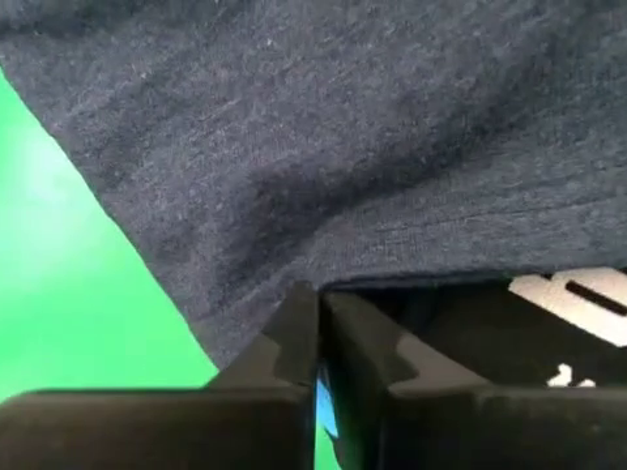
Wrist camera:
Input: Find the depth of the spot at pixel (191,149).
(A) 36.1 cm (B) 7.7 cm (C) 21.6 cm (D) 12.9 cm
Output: (D) 12.9 cm
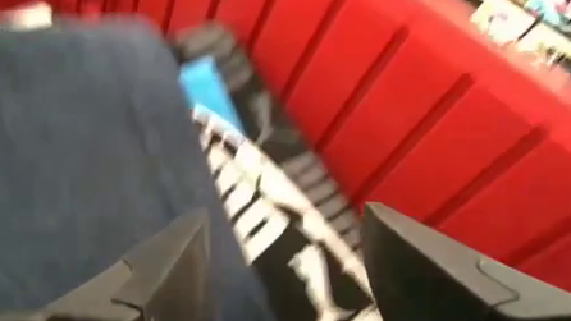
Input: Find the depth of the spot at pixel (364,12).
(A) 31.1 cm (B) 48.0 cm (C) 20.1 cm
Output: (C) 20.1 cm
